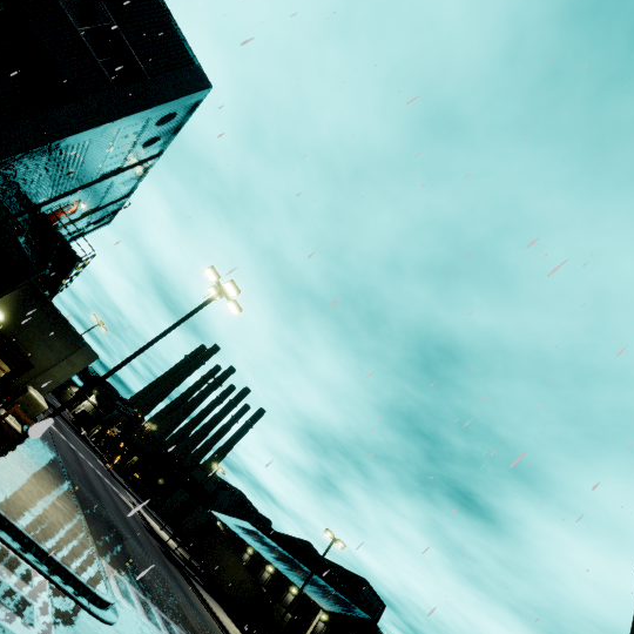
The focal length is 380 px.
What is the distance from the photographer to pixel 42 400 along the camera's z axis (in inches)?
568

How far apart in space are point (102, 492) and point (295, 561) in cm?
2389

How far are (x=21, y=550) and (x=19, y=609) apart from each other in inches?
91.8

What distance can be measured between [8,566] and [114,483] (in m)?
48.7

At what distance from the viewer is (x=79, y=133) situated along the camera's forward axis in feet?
45.3

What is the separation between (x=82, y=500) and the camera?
2008 centimetres

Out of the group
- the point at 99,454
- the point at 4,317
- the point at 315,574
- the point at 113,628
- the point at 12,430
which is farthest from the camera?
the point at 99,454

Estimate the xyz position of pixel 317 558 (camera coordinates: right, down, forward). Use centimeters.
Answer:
(-1, 2761, 4262)

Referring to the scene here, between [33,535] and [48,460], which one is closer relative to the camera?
[33,535]

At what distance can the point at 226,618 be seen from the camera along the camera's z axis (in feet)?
98.4

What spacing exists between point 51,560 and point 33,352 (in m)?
13.5

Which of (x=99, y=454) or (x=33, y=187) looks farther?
(x=99, y=454)

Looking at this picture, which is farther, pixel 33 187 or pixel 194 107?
pixel 194 107

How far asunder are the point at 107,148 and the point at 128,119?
130 inches

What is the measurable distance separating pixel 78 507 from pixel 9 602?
10856 millimetres

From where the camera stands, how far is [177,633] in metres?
14.7

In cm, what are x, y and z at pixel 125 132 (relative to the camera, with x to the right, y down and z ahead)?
(-891, -854, 1733)

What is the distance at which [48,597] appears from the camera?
26.1 feet

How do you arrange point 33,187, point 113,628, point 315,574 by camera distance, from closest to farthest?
point 113,628 → point 33,187 → point 315,574

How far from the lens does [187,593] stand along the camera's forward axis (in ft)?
83.0

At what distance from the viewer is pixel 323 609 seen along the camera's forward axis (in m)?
31.0

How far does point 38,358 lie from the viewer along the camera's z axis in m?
19.1

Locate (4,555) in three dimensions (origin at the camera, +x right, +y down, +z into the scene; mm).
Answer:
(-6597, 5030, 7728)
